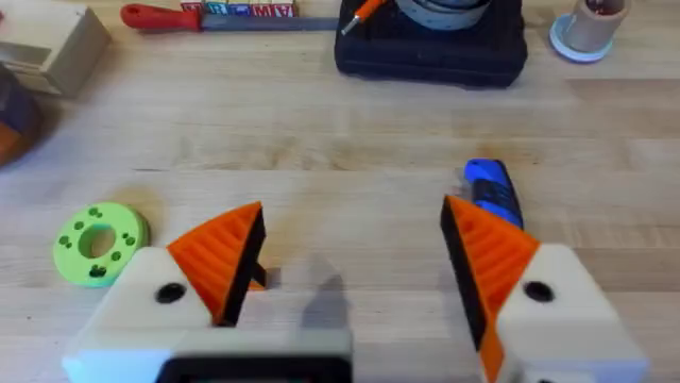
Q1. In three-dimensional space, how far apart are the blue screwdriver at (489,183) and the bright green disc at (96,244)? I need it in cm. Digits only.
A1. 42.4

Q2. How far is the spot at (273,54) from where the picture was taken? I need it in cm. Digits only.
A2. 52.9

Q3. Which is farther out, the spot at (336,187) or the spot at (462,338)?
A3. spot at (336,187)

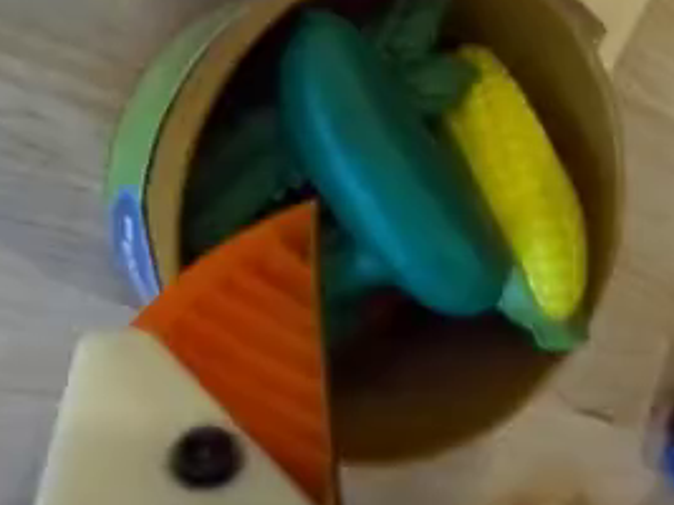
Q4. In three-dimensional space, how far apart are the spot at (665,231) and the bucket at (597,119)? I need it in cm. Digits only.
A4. 17.3

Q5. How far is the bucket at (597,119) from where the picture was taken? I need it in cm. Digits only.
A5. 27.2

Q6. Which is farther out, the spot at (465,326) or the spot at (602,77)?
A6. spot at (465,326)

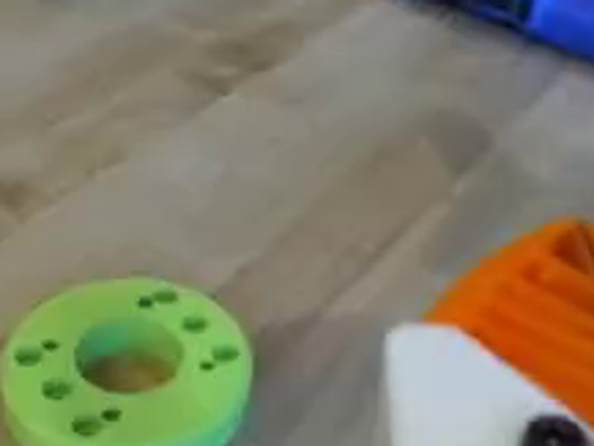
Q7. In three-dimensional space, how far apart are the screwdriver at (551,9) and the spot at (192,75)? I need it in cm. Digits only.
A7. 23.0

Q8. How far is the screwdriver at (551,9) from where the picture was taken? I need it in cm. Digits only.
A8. 61.7

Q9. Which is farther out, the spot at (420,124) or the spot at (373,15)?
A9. spot at (373,15)

